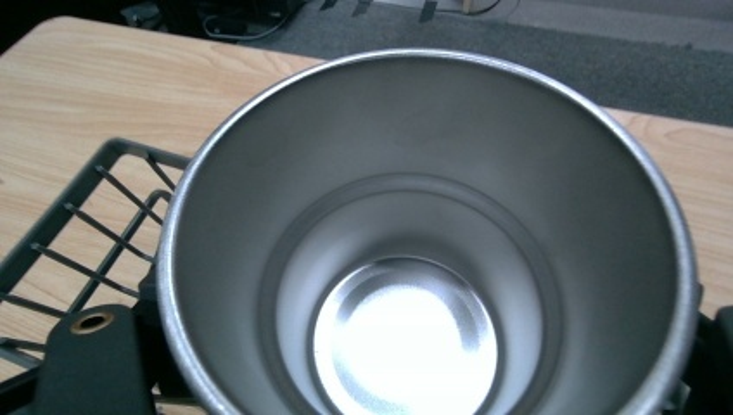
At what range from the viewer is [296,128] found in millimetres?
75

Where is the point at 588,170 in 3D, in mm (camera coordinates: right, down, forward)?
(37, -6, 62)

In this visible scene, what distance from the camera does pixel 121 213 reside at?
274 mm

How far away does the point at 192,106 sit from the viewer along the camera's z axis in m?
0.323

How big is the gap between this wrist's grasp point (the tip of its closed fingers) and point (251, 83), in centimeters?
27.2

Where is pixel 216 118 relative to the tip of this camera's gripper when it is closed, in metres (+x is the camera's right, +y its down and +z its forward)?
(-0.134, -0.081, 0.202)

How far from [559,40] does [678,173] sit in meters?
1.242

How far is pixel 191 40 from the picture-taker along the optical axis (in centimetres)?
37.1

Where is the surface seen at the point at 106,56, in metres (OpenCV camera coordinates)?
(-0.255, -0.148, 0.367)

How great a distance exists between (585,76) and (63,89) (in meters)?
1.331

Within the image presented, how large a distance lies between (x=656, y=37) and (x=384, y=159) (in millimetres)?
1628

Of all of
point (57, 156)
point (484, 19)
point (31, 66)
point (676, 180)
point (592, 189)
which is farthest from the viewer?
point (484, 19)

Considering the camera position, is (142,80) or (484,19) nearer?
(142,80)

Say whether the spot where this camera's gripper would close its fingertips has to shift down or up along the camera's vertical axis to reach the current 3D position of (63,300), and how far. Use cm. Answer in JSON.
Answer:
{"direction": "down", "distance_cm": 5.4}

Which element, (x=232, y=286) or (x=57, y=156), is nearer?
(x=232, y=286)

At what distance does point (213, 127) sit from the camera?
1.015 feet

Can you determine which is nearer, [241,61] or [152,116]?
[152,116]

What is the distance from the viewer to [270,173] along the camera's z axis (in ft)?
0.248

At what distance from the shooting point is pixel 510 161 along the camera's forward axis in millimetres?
77

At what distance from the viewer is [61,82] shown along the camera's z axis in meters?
0.351

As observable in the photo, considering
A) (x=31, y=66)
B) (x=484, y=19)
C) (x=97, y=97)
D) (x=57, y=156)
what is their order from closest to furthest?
(x=57, y=156), (x=97, y=97), (x=31, y=66), (x=484, y=19)

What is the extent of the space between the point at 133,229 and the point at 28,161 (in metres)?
0.198

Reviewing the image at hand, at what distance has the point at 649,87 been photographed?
3.794 feet

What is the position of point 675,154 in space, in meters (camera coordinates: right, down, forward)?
(0.220, -0.037, 0.266)

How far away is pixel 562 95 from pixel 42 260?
0.327 meters

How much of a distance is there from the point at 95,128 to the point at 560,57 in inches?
52.88

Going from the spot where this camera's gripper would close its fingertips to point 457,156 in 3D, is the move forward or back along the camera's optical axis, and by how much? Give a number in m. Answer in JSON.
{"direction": "back", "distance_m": 0.028}
